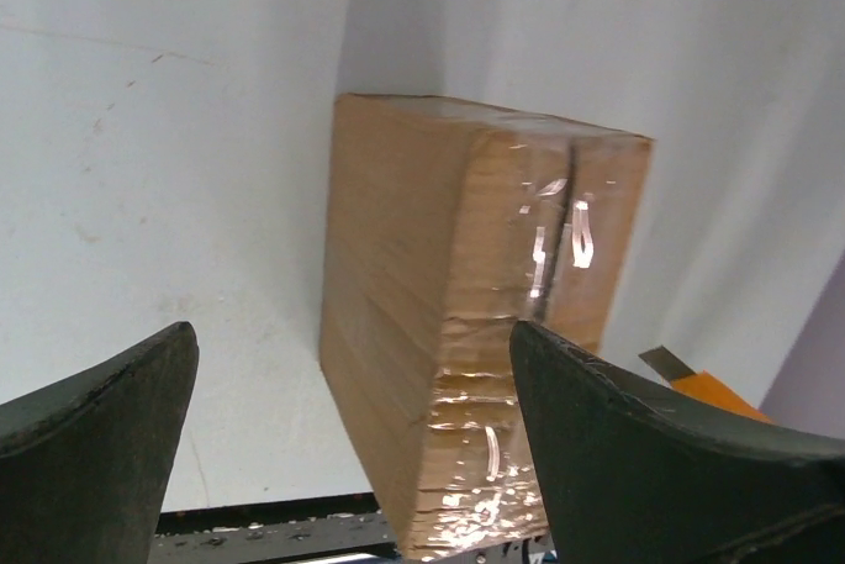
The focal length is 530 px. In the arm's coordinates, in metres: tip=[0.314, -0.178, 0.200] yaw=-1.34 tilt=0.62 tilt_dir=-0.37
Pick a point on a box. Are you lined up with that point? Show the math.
Box: at (482, 193)
Going straight down, the gripper lands at: (233, 186)
Offset right in the picture ≈ 0.058 m
Offset up in the picture ≈ 0.028 m
Picture right, in the arm's axes = (cos(yaw), sin(yaw)) = (cos(-1.34), sin(-1.34)) = (0.229, -0.973)
Picture up, in the arm's axes = (-sin(yaw), cos(yaw)) = (0.973, 0.229)
Move = offset right × picture right + offset up × picture up = 0.058 × (0.229, -0.973) + 0.028 × (0.973, 0.229) = (0.041, -0.050) m
New position = tip + move = (0.314, -0.178) + (0.041, -0.050) = (0.355, -0.228) m
Distance to move = √(0.041² + (-0.050)²) = 0.065 m
Lined up (within 0.02 m)? 0.065 ≥ 0.02, so no
